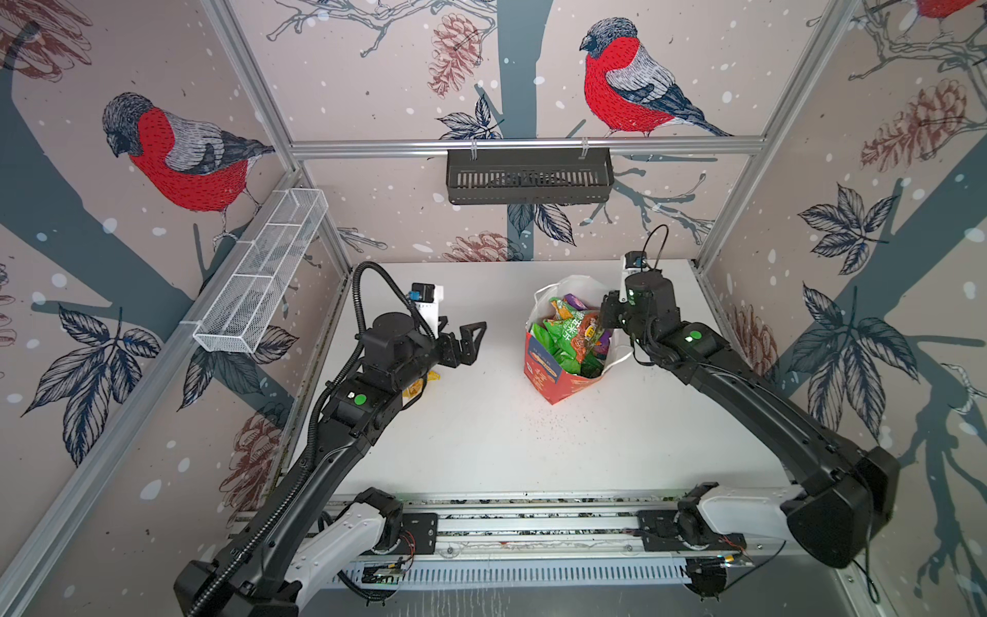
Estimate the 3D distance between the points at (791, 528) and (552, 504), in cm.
46.3
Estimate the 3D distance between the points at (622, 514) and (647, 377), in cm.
33.9
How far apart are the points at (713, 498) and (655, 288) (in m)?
0.377
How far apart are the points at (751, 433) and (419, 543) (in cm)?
62.4
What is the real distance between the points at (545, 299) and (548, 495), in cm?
42.3
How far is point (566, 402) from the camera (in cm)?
92.3
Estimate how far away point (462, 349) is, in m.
0.633
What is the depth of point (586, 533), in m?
0.758
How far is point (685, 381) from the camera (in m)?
0.536
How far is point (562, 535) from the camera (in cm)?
75.6
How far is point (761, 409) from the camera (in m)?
0.462
